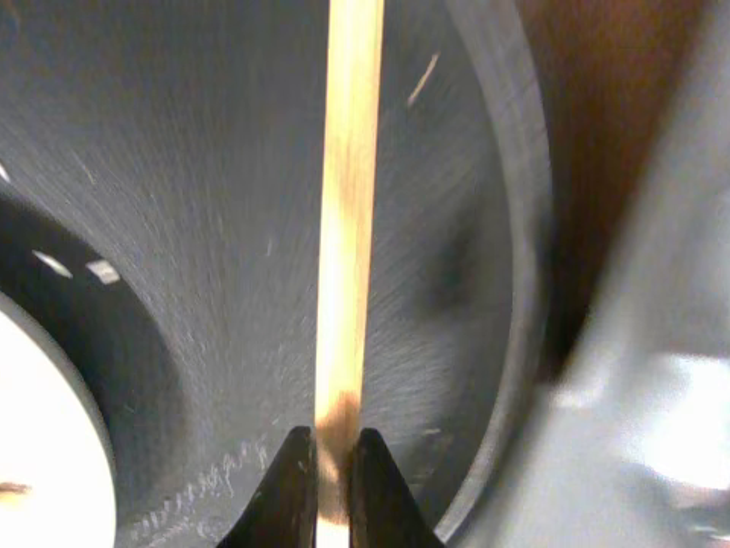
Could you check if point x=501, y=481 is closer to the camera than 50 cm? (yes/no)
Yes
Distance from point x=447, y=395 to point x=6, y=28? Use centimeters. Leave out the unit.
19.2
Tell me the distance between the camera and point x=6, y=28. Use centimeters. Leave out the unit.
14.4
